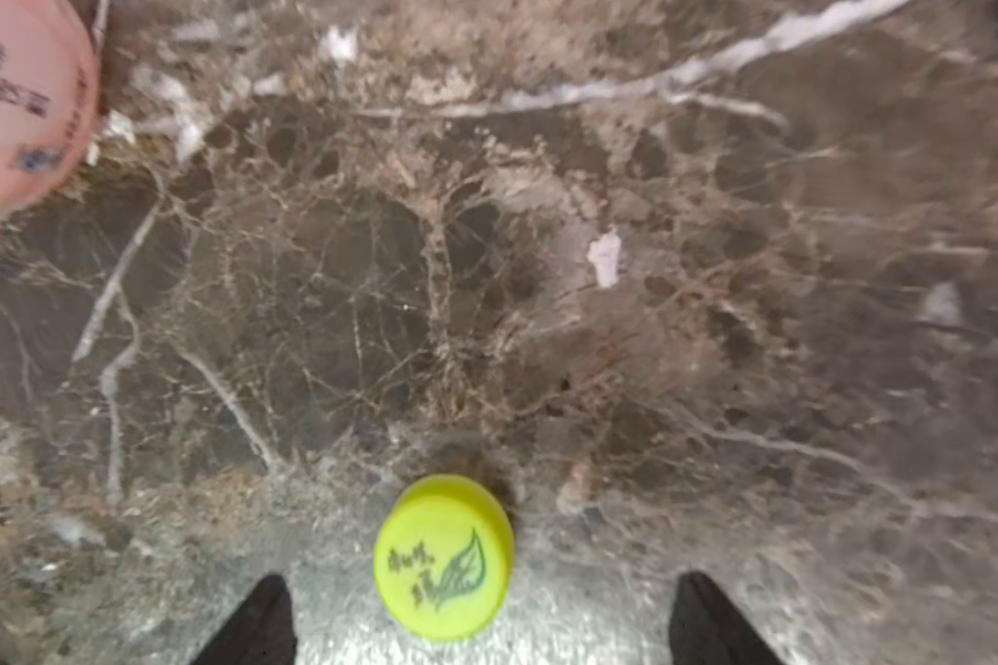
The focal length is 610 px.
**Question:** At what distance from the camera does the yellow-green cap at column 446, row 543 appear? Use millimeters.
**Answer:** It's roughly 131 mm from the lens.

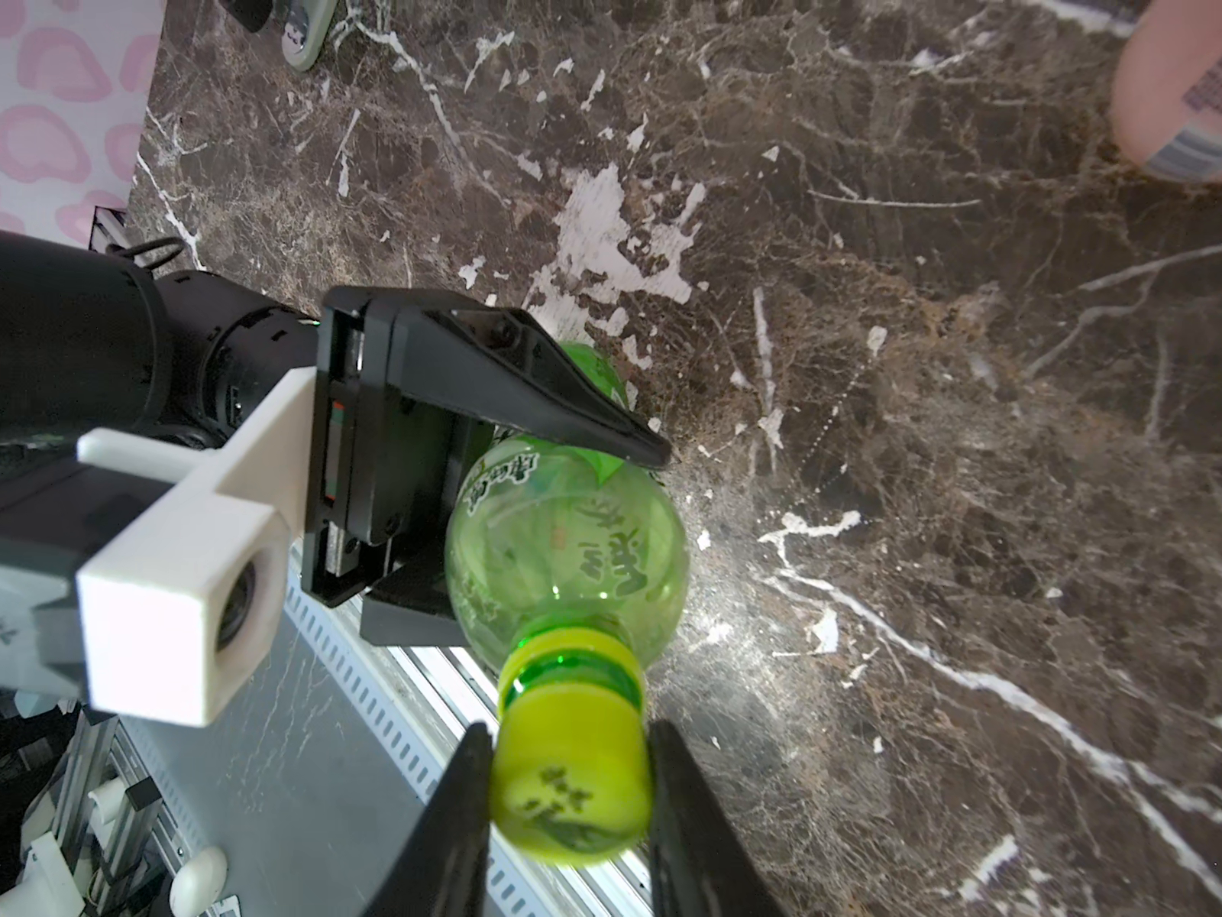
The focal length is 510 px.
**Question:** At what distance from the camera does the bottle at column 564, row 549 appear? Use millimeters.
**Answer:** It's roughly 123 mm from the lens.

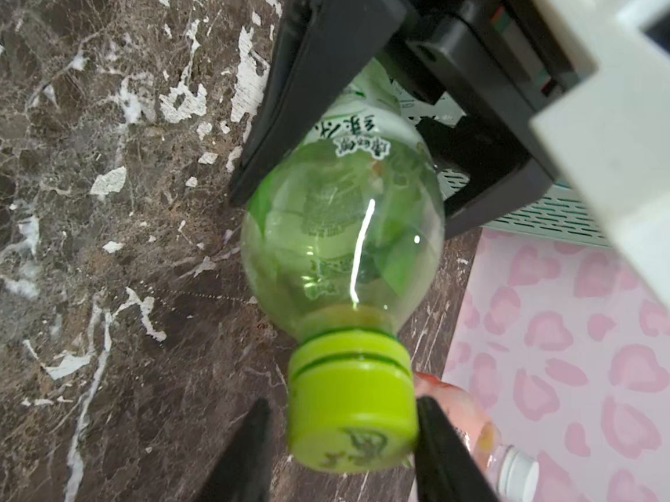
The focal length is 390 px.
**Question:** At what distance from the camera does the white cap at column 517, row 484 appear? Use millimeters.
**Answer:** It's roughly 265 mm from the lens.

